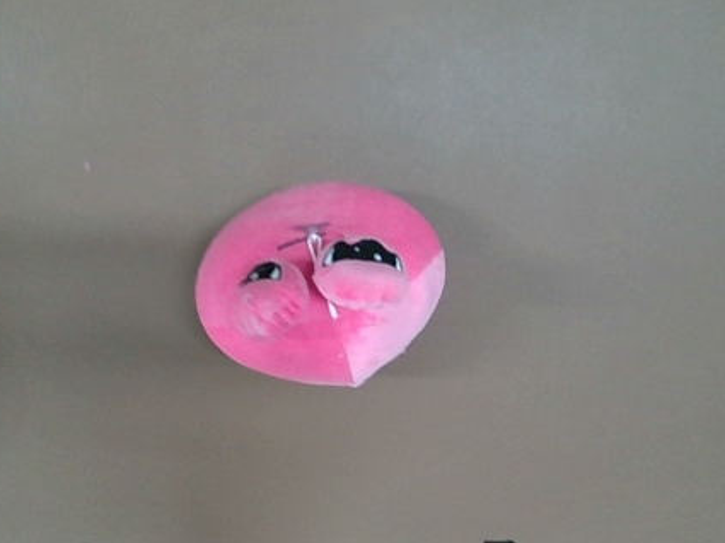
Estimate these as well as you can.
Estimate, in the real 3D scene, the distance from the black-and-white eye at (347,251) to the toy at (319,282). 2.7 cm
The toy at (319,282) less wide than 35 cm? Yep
